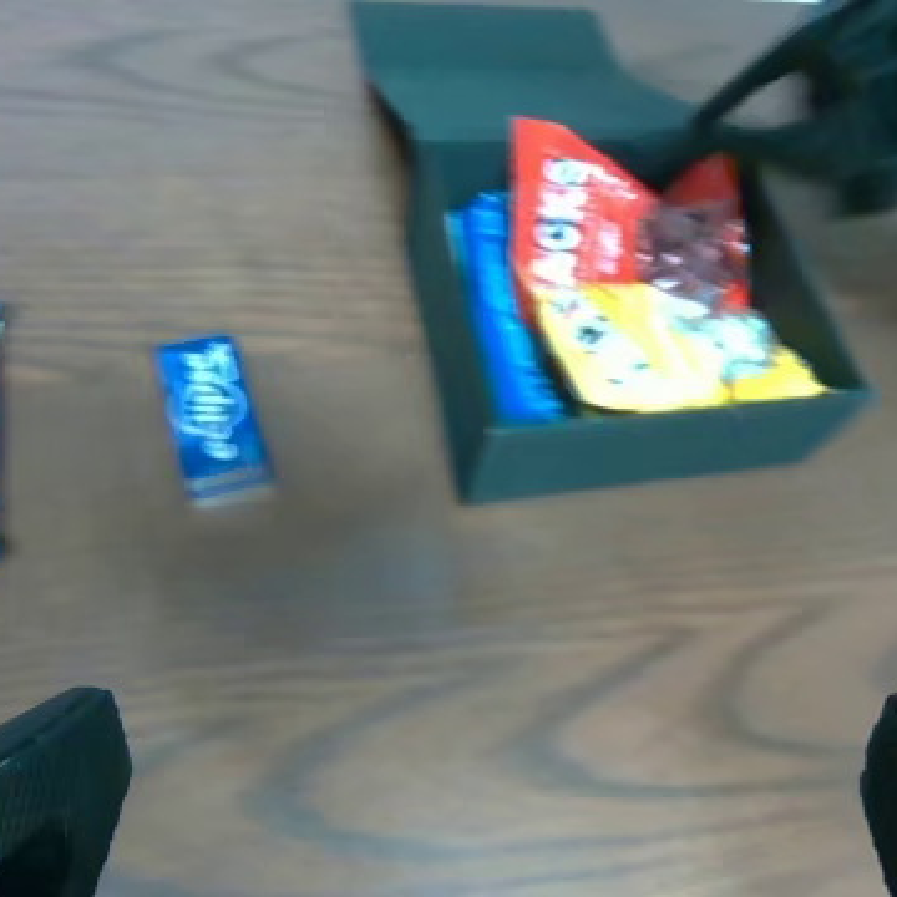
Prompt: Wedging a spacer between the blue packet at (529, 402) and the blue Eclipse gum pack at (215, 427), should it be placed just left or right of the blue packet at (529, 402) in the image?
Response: left

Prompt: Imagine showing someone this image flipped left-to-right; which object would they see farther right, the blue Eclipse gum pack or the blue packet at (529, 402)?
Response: the blue Eclipse gum pack

